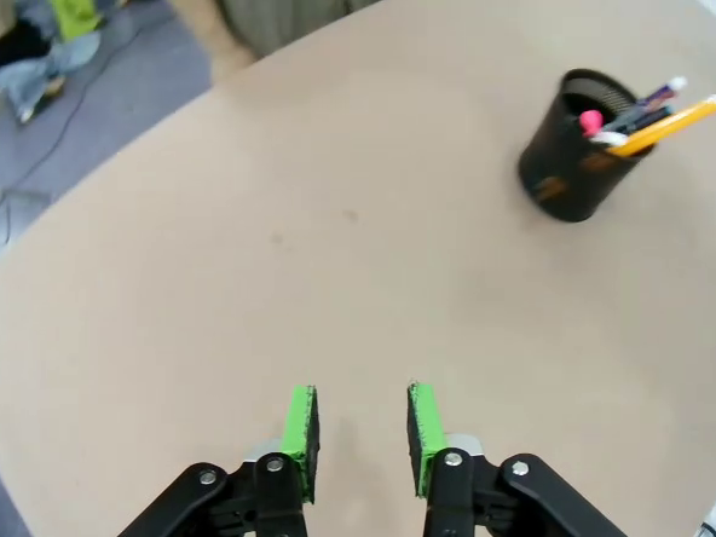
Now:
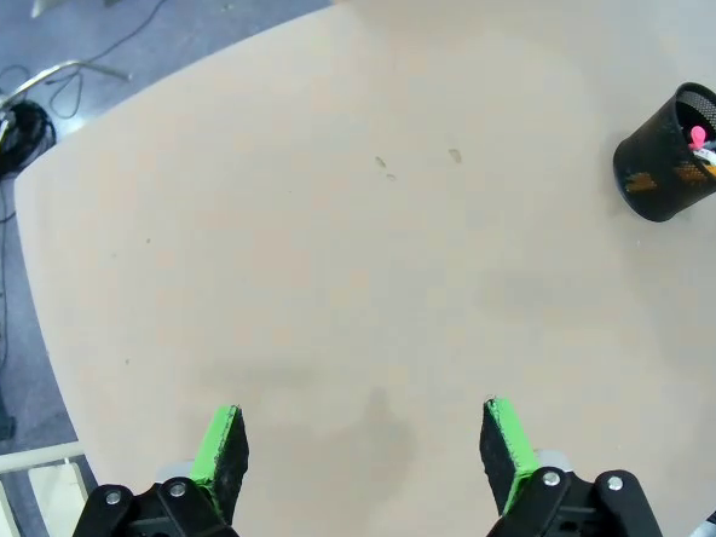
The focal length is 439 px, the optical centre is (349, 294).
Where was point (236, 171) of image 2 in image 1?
[141, 277]
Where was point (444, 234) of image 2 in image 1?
[356, 295]
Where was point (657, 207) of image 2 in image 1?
[574, 206]
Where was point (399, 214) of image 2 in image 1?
[307, 286]
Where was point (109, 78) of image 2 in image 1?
[34, 200]
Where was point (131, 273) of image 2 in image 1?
[62, 398]
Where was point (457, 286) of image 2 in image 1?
[381, 344]
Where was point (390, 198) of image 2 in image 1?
[294, 273]
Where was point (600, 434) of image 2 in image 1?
[574, 453]
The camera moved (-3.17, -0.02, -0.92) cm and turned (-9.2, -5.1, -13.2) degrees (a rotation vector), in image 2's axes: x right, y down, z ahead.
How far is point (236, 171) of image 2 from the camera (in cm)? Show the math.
In image 1: (141, 277)
Lens distortion: too large to triangulate
Depth by eye ~ 32.3 cm
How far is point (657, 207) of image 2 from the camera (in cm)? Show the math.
In image 1: (574, 206)
Lens distortion: too large to triangulate
Depth by eye ~ 29.0 cm
